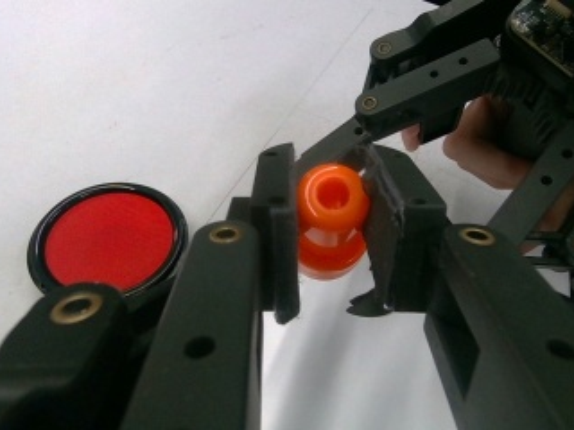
nearest pick (the surface at (284,171), the surface at (479,90))	The surface at (284,171).
the surface at (555,208) camera range	4.8 in.
the surface at (198,27) compared to the surface at (384,409), nearer	The surface at (384,409).
